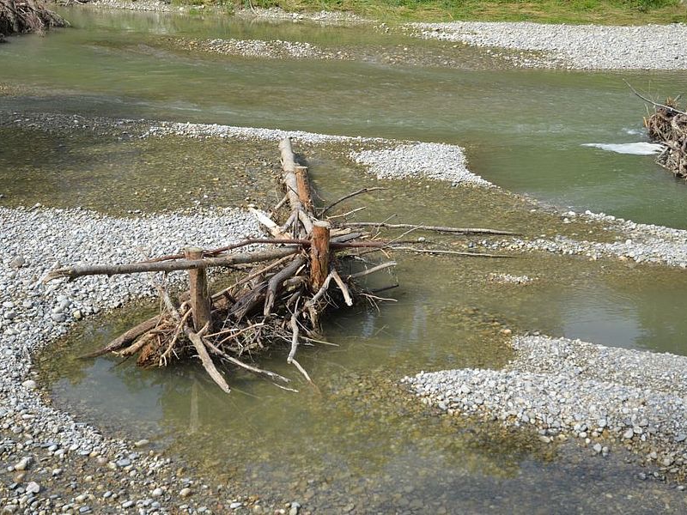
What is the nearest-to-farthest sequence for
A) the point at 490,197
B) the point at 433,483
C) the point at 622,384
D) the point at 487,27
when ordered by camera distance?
the point at 433,483
the point at 622,384
the point at 490,197
the point at 487,27

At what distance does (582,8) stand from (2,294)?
1280 inches

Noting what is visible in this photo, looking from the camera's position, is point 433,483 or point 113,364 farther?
point 113,364

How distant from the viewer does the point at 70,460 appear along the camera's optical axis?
8.29 m

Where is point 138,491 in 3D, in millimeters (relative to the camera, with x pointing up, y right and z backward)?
(-2265, -1982, -7892)

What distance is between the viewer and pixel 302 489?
26.4ft

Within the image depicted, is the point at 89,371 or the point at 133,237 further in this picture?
the point at 133,237

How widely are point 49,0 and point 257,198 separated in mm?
32930

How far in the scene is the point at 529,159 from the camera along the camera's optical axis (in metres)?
19.5

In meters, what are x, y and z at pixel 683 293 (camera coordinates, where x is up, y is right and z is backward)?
(-0.56, 5.24, -12.59)

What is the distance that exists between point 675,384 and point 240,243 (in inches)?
228

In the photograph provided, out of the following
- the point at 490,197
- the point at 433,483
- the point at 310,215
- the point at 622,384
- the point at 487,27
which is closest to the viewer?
the point at 433,483

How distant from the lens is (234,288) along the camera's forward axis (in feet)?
37.1

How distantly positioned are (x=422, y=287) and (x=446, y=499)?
16.9 feet

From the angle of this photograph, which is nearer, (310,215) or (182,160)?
(310,215)

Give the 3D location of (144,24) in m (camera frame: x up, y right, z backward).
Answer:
(10.97, -9.35, -38.37)

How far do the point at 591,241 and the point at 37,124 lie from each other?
47.5 ft

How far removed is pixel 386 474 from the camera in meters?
8.31

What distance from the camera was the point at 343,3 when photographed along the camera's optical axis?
4031 cm

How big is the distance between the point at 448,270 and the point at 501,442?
4.90 meters

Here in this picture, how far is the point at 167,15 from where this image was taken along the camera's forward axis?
40678 mm

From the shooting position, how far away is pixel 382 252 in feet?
43.7

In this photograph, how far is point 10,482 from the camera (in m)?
7.93
